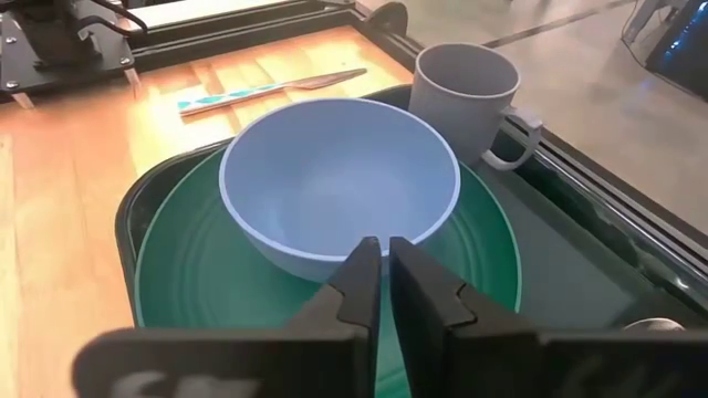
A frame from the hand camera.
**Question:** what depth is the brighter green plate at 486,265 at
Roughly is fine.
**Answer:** around 10 inches

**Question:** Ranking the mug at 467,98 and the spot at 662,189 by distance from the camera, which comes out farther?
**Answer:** the spot at 662,189

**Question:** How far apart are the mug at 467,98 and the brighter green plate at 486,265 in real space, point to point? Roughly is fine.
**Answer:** around 5 inches

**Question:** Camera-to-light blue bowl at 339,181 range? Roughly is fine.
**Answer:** around 11 inches

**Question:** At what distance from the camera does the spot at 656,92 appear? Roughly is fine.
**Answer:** around 85 inches

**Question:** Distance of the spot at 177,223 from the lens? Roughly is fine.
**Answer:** around 10 inches

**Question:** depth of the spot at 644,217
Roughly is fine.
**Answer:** around 11 inches

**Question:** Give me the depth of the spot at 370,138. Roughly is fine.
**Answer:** around 11 inches

